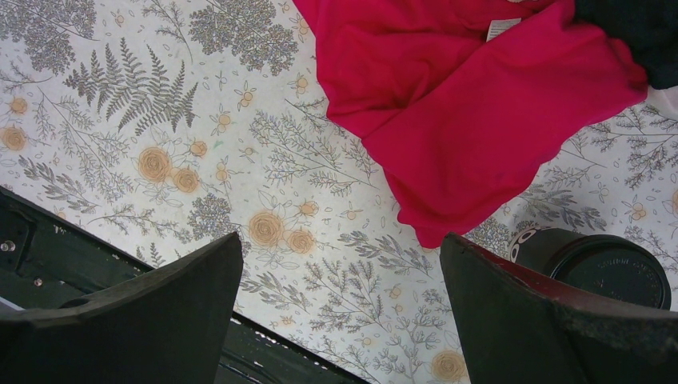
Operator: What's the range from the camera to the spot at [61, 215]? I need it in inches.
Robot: 16.2 inches.
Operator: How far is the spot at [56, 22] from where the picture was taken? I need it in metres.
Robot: 0.378 metres.
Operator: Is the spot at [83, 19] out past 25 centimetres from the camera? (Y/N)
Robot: Y.
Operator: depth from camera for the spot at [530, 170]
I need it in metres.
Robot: 0.328 metres.
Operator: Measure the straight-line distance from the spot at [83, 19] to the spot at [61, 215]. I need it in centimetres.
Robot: 22.6 centimetres.
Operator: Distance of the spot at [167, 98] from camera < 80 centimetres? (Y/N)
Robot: Y.
